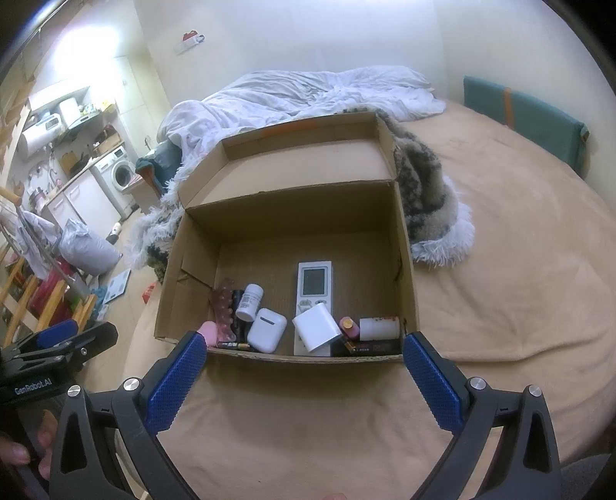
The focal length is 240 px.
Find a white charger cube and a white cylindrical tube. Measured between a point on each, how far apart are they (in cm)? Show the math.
White charger cube: at (317, 329), depth ~ 24.6 cm
White cylindrical tube: at (385, 327), depth ~ 25.1 cm
Difference in the image plane ~ 7.8 cm
Depth difference = 25.1 - 24.6 = 0.5 cm
Total distance = sqrt(difference in the image plane**2 + depth difference**2) = sqrt(7.8**2 + 0.5**2) = 7.8 cm
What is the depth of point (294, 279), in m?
0.329
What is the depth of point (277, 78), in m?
1.115
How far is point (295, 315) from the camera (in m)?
0.306
